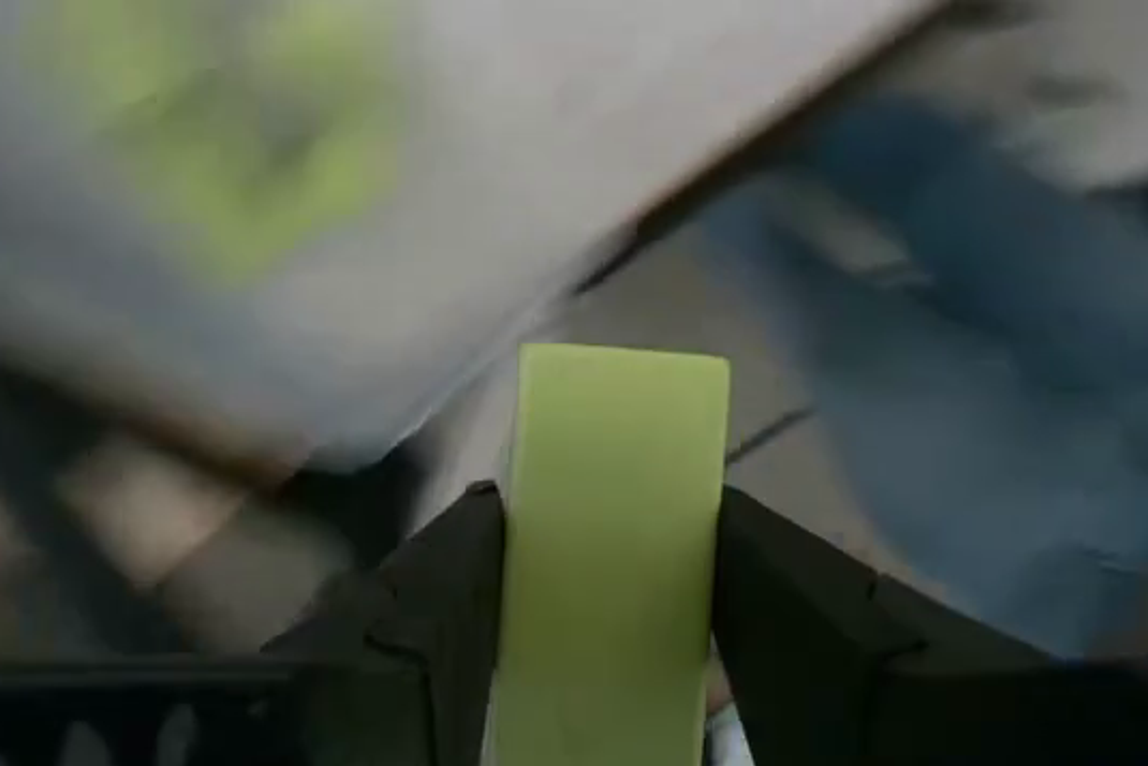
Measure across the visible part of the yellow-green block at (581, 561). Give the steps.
True size ≈ 2.7 cm
Edge pixels: (504, 555), (712, 572)
Size in the image = sqrt((712 - 504)^2 + (572 - 555)^2) = 209 px
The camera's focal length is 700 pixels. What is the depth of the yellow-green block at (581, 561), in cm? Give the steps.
Depth = focal length * true size / size in the image = 700 * 2.7 / 209 = 9.0 cm
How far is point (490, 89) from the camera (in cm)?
25.2
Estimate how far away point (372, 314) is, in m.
0.273
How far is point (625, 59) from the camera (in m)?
0.264
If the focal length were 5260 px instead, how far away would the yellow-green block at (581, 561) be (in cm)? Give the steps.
Depth = focal length * true size / size in the image = 5260 * 2.7 / 209 = 68.0 cm
